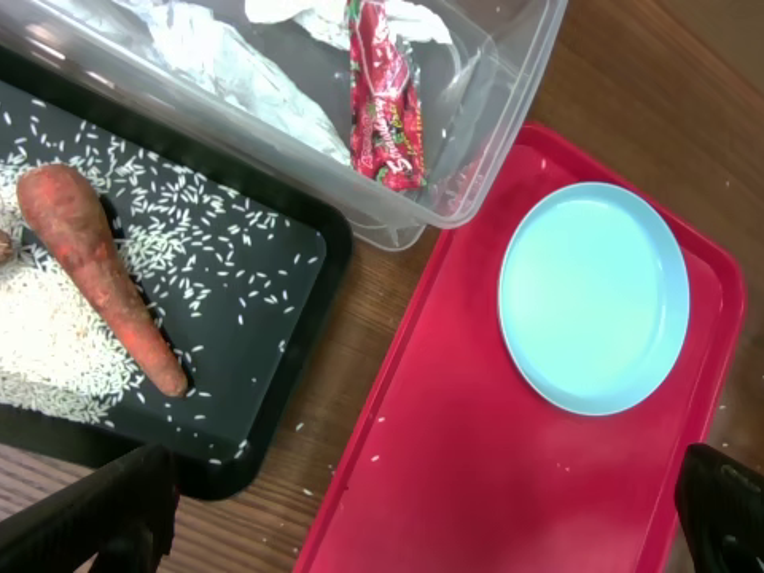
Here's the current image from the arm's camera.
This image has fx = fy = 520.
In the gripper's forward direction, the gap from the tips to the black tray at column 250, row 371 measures 21 centimeters.
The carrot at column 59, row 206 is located 27 centimeters from the end effector's fingertips.
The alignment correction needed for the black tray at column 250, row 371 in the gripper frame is 12 centimeters left and 12 centimeters down.
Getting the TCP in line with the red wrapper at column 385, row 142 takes 3 centimeters left and 1 centimeter up.
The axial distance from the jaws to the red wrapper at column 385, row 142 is 29 centimeters.
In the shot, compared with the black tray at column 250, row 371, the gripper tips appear lower.
